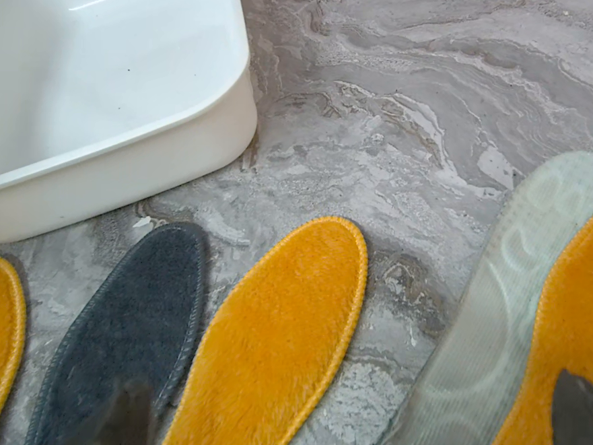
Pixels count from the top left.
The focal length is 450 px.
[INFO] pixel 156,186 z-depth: 14 in
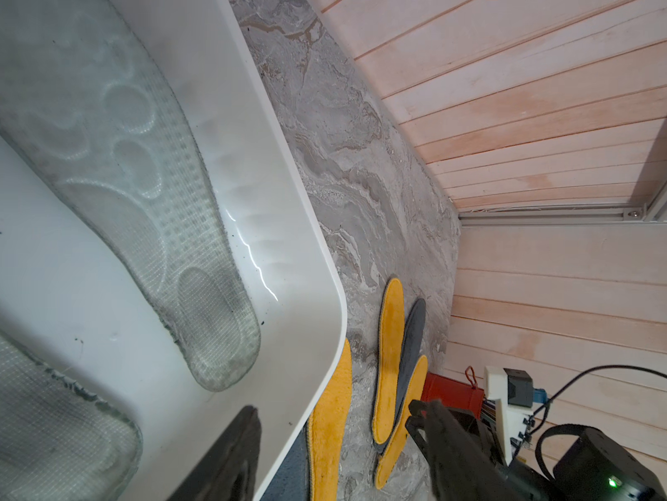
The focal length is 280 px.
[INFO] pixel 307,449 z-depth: 12 in
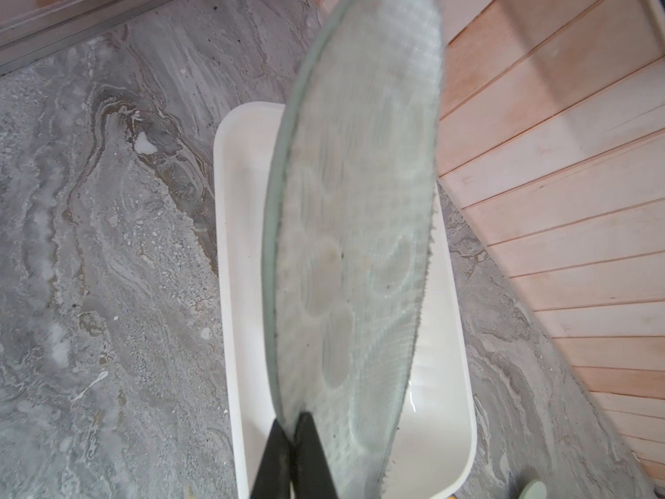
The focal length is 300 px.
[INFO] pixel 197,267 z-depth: 10 in
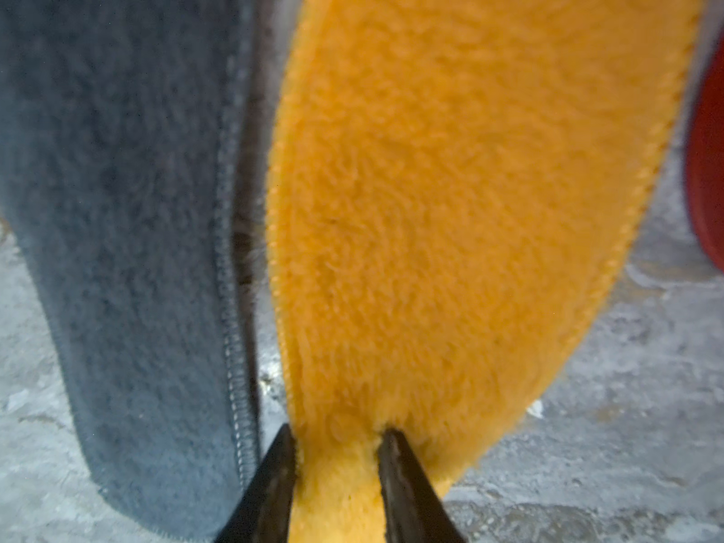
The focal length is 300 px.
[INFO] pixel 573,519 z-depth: 5 in
